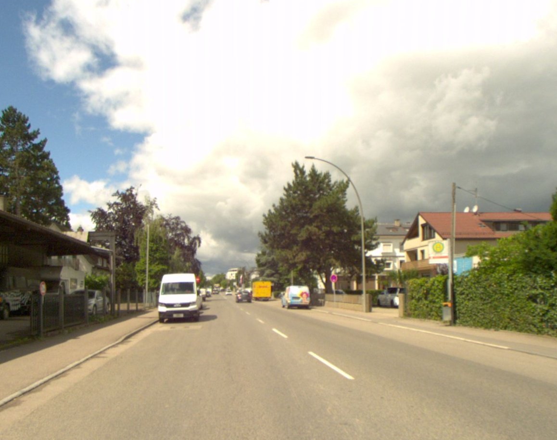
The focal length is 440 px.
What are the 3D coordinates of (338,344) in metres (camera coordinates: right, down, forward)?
(1.62, 3.48, 11.99)

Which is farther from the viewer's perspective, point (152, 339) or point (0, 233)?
point (0, 233)

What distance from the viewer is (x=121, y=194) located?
209 ft

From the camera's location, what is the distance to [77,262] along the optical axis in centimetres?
4837

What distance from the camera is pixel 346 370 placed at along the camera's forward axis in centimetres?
819

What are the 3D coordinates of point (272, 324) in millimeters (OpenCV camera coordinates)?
(-369, 4464, 18191)

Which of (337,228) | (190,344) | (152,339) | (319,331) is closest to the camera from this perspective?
(190,344)

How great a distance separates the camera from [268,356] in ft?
32.8

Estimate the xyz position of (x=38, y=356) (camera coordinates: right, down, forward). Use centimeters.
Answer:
(-612, 340, 1018)

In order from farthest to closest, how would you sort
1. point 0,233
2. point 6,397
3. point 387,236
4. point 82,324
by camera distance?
1. point 387,236
2. point 0,233
3. point 82,324
4. point 6,397

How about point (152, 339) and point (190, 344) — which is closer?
point (190, 344)

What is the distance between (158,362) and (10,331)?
770 centimetres

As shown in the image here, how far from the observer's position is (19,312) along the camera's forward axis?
21077 millimetres

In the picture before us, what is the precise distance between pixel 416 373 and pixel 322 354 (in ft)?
8.23

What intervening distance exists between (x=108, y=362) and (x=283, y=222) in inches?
1115

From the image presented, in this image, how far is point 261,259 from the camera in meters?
74.2

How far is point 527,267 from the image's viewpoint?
46.1ft

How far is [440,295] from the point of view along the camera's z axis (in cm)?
1895

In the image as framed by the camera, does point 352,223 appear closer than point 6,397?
No

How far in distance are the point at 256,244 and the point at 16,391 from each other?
68.0 m

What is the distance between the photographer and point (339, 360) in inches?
361

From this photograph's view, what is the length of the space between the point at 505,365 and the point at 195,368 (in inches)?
254

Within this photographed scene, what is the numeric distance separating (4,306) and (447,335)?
58.5 feet
